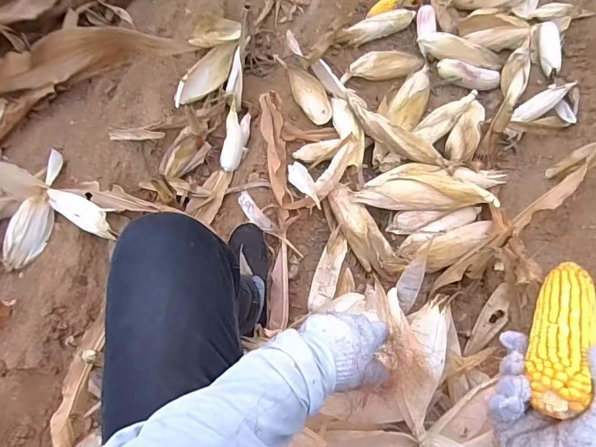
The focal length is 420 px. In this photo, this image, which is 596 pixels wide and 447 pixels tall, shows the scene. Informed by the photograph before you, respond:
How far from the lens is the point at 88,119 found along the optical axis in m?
1.07

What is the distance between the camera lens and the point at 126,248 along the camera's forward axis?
1.465 feet

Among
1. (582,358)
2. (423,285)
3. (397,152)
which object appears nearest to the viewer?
(582,358)

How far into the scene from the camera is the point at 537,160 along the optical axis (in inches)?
41.92

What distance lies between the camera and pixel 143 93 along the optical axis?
41.50 inches

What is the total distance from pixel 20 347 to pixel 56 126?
58.6 cm

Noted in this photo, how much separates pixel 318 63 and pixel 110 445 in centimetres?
99.0

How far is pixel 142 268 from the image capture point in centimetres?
43.3

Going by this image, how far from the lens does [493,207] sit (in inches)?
36.52

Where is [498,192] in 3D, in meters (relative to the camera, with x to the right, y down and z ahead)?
(0.499, -0.076, 1.043)

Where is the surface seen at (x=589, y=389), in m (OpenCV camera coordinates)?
(0.248, 0.141, 0.356)

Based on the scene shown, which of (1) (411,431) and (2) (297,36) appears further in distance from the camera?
(2) (297,36)

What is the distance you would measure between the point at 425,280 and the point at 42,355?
0.79 metres

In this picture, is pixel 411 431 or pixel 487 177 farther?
pixel 487 177

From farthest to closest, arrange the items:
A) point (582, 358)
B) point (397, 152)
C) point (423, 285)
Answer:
point (397, 152)
point (423, 285)
point (582, 358)

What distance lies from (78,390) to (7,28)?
89.9 centimetres

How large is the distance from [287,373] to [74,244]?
0.68 meters

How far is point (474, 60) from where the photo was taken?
116.4 centimetres

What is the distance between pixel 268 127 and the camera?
3.324ft

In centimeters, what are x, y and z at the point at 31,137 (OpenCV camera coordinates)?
(-68.7, -22.1, 108.2)

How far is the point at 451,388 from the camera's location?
78.5cm

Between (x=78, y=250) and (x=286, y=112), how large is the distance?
1.978 feet
